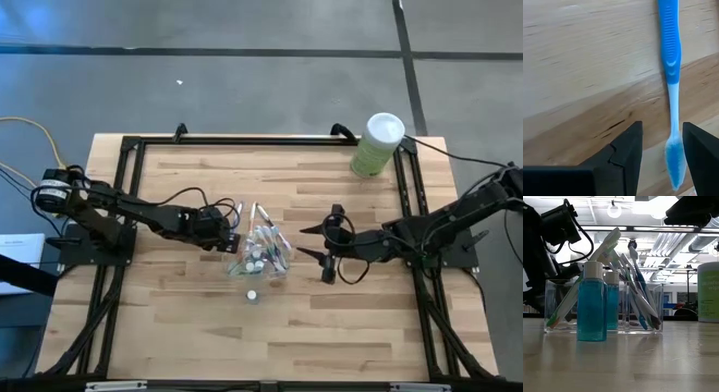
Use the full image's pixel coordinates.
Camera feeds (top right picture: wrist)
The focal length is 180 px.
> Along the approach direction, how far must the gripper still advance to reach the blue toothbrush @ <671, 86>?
0.4 in or so.
